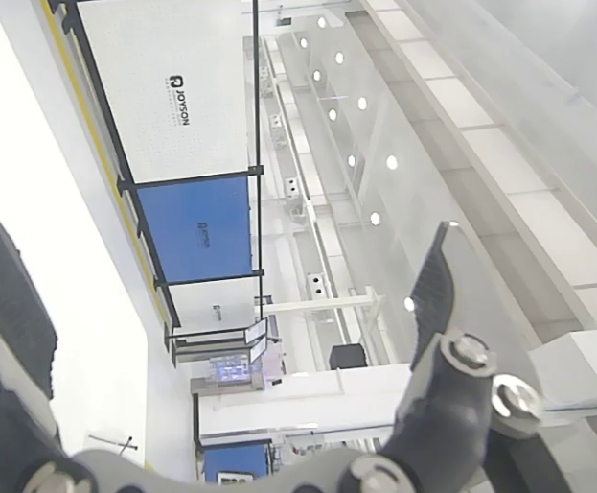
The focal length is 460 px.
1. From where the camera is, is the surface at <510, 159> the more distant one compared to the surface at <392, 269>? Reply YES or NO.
NO
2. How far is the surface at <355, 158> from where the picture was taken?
6.0 m
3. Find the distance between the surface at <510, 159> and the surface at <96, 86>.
3.2 m
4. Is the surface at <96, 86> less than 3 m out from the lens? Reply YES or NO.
YES
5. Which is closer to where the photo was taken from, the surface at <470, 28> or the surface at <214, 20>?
the surface at <214, 20>
